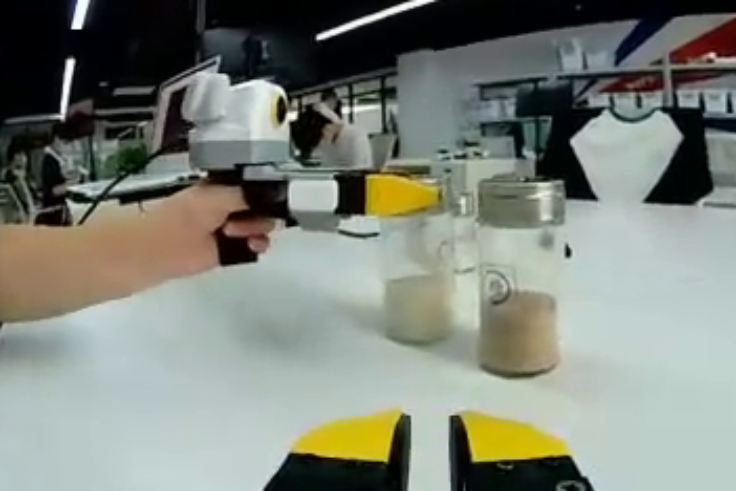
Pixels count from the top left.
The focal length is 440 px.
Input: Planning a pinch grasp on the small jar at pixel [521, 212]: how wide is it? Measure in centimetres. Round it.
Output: 5 cm.
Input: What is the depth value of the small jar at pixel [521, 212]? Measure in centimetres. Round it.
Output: 25 cm.
